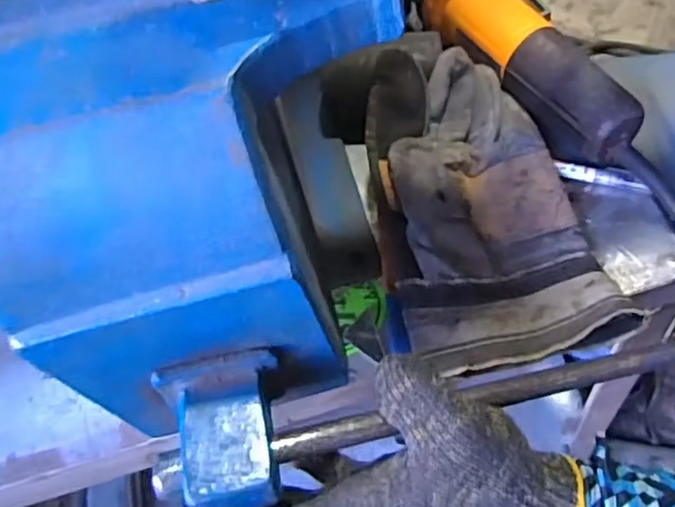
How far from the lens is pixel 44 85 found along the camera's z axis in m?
0.24

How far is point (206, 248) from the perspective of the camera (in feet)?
0.84

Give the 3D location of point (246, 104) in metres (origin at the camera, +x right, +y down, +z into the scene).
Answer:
(-0.033, -0.056, 0.244)

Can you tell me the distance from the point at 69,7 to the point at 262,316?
0.14 metres

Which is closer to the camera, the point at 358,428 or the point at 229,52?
the point at 229,52

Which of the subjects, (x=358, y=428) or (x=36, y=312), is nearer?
(x=36, y=312)

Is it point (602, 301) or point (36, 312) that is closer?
point (36, 312)

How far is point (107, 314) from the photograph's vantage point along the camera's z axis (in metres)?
0.27

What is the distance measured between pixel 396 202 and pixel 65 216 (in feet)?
0.81

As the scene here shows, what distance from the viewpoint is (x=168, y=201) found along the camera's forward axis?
0.797 feet

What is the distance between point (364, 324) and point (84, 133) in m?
0.25

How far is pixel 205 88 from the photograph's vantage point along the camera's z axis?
0.764ft

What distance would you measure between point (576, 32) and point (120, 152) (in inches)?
50.97

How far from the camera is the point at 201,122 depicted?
23.5 centimetres

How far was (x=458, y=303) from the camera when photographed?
0.41m

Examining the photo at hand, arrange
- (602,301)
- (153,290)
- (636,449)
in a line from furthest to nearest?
(636,449) → (602,301) → (153,290)

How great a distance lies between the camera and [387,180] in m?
0.45

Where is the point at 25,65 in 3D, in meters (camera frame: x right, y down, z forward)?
(-0.112, -0.069, 0.248)

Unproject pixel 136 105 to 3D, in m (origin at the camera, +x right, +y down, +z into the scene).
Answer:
(-0.069, -0.052, 0.233)

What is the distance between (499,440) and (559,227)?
7.76 inches

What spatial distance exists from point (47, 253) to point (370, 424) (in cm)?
16.6

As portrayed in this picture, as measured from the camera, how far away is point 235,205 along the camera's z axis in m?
0.25

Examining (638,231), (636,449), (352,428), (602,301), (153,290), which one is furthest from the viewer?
(636,449)
